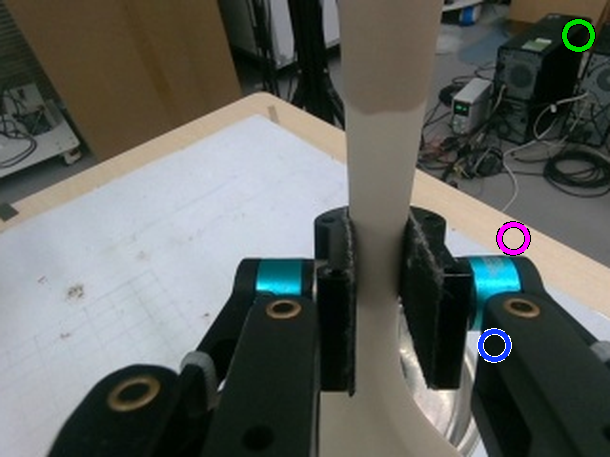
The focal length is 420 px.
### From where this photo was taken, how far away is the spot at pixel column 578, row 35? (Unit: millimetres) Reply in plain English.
As far as I can tell, the spot at pixel column 578, row 35 is 1408 millimeters from the camera.

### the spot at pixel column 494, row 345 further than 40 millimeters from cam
Yes.

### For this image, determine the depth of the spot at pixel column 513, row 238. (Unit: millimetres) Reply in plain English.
The distance between the lens and the spot at pixel column 513, row 238 is 405 millimeters.

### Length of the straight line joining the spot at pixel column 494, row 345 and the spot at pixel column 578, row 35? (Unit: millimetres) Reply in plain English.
Measured point to point, the spot at pixel column 494, row 345 and the spot at pixel column 578, row 35 are 1795 millimeters apart.

